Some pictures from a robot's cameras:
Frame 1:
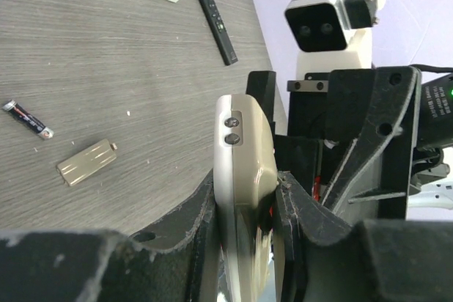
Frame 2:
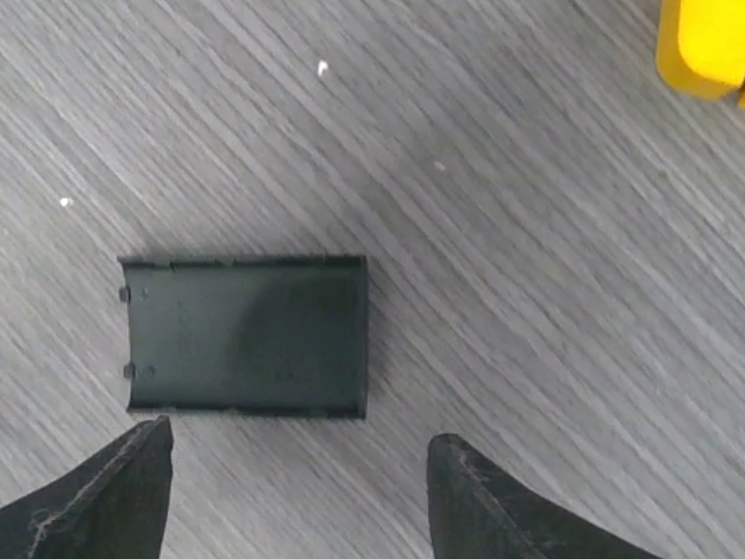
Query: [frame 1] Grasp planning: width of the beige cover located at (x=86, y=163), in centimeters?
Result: 2.5 cm.
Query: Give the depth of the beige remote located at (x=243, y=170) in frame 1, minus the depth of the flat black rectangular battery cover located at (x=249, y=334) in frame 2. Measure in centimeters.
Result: -8.0 cm.
